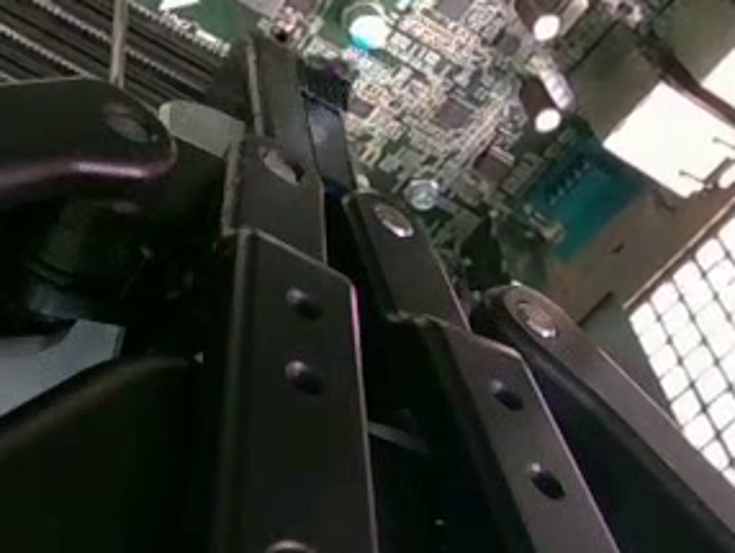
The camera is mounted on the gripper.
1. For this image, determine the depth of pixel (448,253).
25.5 cm
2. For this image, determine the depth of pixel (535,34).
20.8 cm
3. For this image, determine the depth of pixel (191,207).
11.2 cm
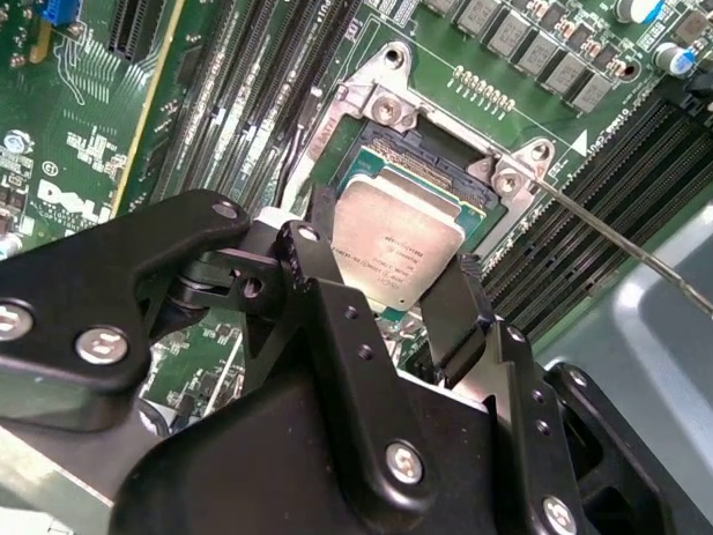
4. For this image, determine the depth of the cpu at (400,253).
14.8 cm
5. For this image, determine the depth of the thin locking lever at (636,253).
10.8 cm
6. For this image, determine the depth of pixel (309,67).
13.3 cm
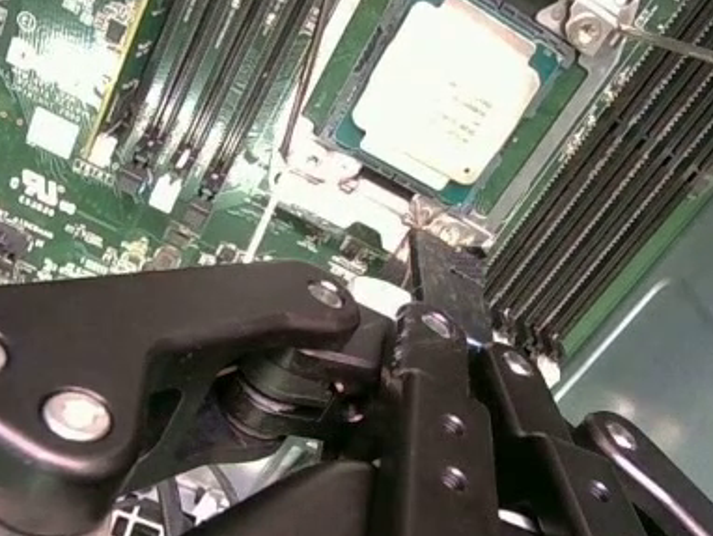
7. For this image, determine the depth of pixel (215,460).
10.5 cm
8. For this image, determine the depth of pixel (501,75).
20.6 cm
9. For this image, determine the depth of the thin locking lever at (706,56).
16.2 cm
